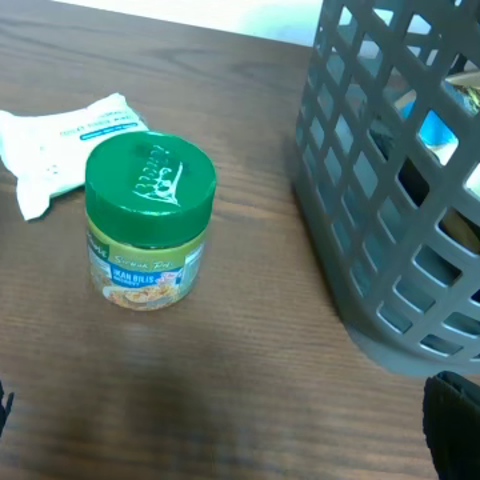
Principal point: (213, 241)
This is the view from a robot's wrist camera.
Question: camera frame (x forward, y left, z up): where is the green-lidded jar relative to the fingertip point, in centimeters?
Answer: (12.0, 3.1, 6.8)

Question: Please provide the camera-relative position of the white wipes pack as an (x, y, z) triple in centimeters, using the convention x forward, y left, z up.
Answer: (28.8, 11.2, 6.4)

